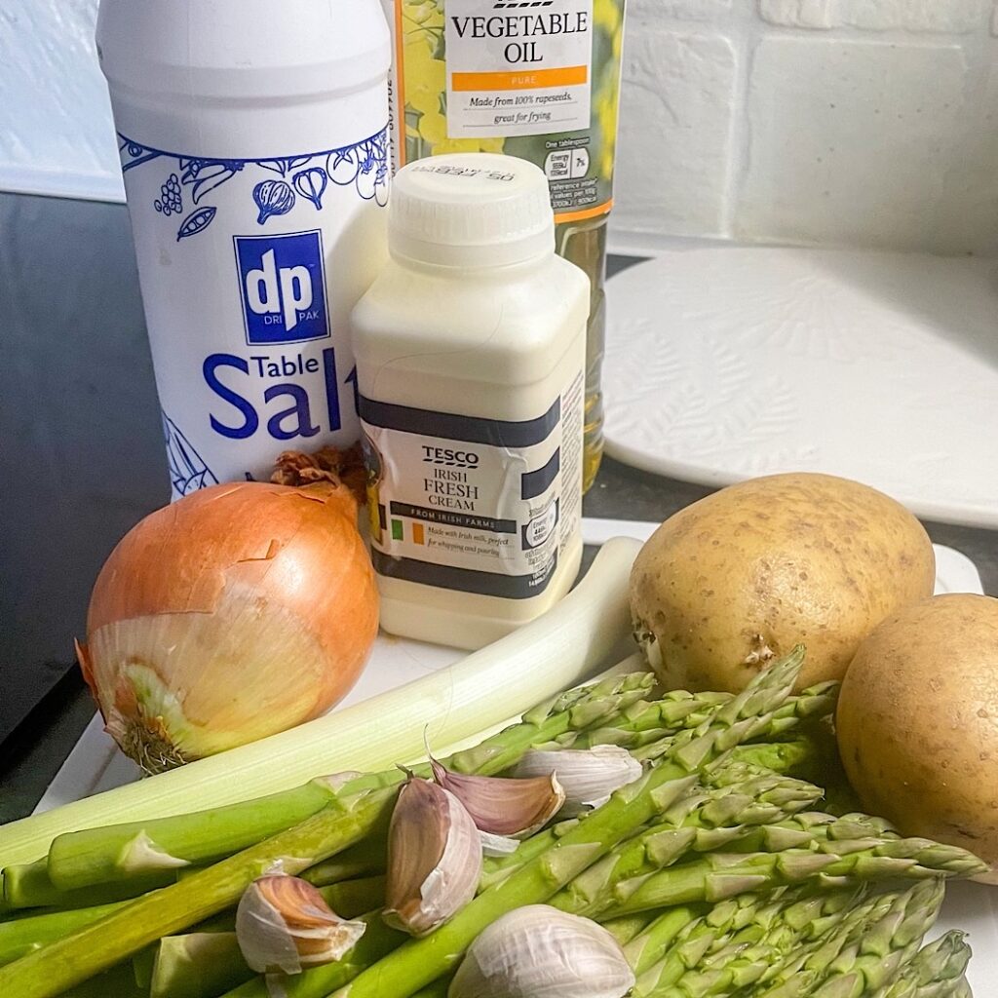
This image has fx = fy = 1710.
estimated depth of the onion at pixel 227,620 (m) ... 0.45
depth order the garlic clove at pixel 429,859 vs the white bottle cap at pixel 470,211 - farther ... white bottle cap
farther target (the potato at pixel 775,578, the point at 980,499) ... point at 980,499
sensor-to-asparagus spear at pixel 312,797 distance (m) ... 0.41
